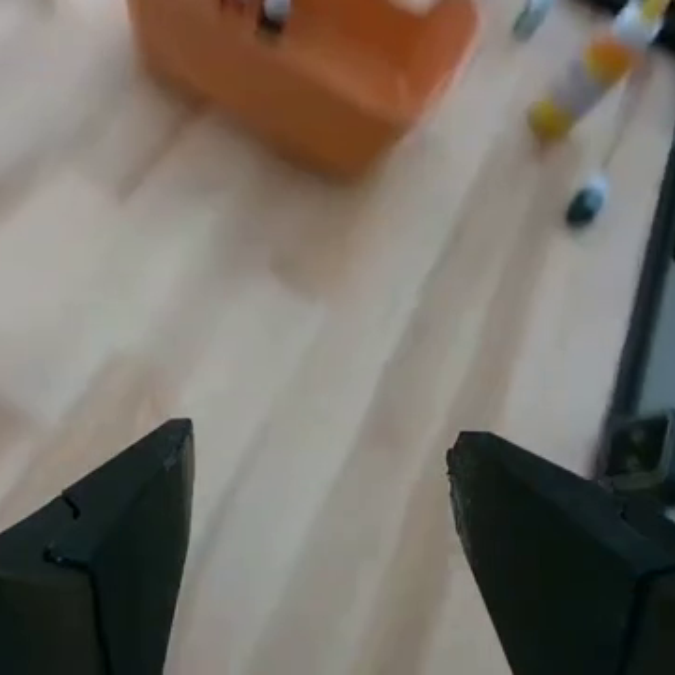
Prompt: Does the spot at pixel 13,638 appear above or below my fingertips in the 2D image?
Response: below

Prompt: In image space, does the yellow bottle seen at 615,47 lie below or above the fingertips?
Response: above

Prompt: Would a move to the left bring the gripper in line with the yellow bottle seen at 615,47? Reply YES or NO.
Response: NO

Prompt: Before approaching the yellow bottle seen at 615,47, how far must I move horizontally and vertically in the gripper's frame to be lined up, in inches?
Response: right: 8.5 / up: 4.1

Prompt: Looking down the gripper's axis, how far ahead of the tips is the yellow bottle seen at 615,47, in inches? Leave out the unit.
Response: 13.6

